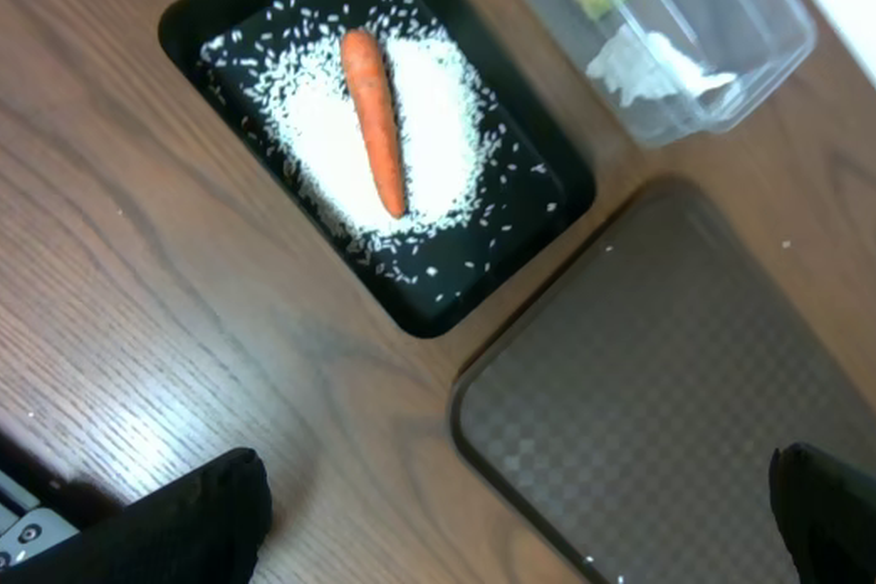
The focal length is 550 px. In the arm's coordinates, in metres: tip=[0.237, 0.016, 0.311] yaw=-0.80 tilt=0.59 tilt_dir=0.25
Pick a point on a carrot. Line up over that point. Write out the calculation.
Carrot: at (361, 52)
Going straight down, the gripper lands at: (374, 346)
Error right in the picture ≈ -0.015 m
Error up in the picture ≈ 0.207 m
Picture right, in the arm's axes = (cos(yaw), sin(yaw)) = (cos(-0.80), sin(-0.80)) = (0.697, -0.717)
Picture up, in the arm's axes = (-sin(yaw), cos(yaw)) = (0.717, 0.697)
Move = error right × picture right + error up × picture up = -0.015 × (0.697, -0.717) + 0.207 × (0.717, 0.697) = (0.138, 0.155) m
Goal = tip + move = (0.237, 0.016) + (0.138, 0.155) = (0.375, 0.171) m
Distance to move = √(0.138² + 0.155²) = 0.208 m
Already lined up (within 0.02 m)? 0.208 ≥ 0.02, so no
